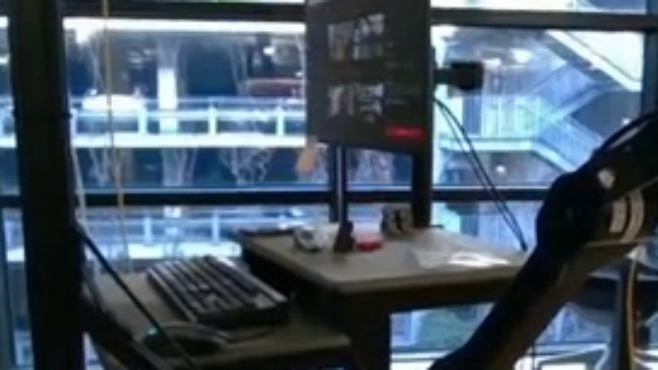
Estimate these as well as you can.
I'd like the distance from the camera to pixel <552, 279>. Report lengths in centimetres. Close to 59.9 centimetres.
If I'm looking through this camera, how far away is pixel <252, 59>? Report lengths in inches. It's about 144.3 inches away.
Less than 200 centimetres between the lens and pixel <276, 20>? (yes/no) no
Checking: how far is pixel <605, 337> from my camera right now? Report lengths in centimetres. Looks like 297.1 centimetres.
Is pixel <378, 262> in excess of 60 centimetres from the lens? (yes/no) yes
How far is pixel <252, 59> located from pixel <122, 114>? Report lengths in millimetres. roughly 632 millimetres
